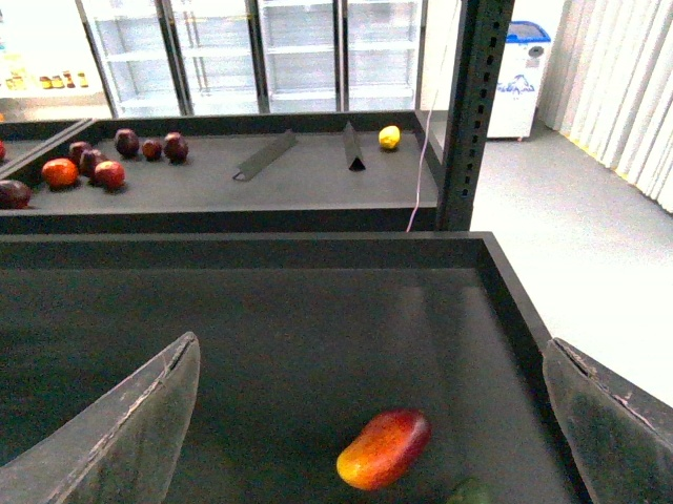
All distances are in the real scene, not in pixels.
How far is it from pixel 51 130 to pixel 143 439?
178.4cm

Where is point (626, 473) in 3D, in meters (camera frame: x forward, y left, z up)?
(0.075, -0.052, -0.039)

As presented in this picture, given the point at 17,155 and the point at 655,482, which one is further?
the point at 17,155

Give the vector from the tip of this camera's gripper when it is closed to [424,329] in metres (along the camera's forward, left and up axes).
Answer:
(0.585, -0.135, -0.096)

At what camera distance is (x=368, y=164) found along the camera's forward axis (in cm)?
124.1

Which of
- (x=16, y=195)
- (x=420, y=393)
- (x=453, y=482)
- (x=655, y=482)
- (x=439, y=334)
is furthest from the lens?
(x=16, y=195)

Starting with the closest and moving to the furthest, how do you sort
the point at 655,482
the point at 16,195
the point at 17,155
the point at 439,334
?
the point at 655,482 → the point at 439,334 → the point at 16,195 → the point at 17,155

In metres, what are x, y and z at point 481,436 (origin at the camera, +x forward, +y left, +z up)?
(0.516, -0.179, -0.223)

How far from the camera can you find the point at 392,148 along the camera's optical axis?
52.91 inches

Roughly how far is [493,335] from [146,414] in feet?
2.20

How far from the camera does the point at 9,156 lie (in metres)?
1.37

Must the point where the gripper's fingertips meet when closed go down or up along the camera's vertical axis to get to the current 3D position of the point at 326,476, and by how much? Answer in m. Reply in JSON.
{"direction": "down", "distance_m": 0.227}

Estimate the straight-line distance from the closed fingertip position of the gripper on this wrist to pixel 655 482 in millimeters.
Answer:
57

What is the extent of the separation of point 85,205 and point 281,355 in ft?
2.50

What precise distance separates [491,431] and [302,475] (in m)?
0.24

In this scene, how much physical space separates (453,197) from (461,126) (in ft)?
0.44

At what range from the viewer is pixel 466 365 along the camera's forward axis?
61.8 cm

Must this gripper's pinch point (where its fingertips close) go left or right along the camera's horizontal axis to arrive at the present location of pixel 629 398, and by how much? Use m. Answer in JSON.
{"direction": "right", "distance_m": 0.046}

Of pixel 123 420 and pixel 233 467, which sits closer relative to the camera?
pixel 123 420

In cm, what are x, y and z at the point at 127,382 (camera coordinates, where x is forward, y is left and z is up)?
(7.9, 4.0, -2.4)

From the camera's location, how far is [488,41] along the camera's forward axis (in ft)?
2.04

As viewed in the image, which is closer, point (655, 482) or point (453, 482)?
point (655, 482)

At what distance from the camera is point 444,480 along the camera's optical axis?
46.9 centimetres

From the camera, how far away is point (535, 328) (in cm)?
59.4

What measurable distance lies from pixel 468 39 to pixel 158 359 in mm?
704

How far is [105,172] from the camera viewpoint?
1.13 metres

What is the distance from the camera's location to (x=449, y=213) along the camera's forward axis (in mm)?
805
